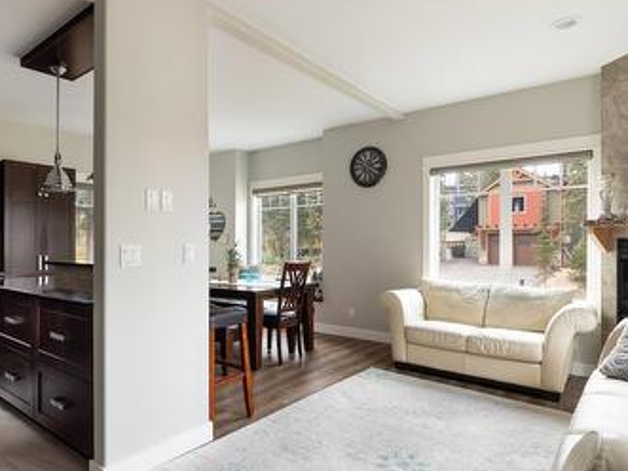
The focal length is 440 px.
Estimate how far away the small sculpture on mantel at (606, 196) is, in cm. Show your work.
Edges: (605, 174), (607, 218)
Physical size ~ 36.1 cm
Size in the image = sqrt((607 - 605)**2 + (218 - 174)**2) = 44 px
Distance = focal length * physical size / size in the image = 440 * 36.1 / 44 = 361.0 cm
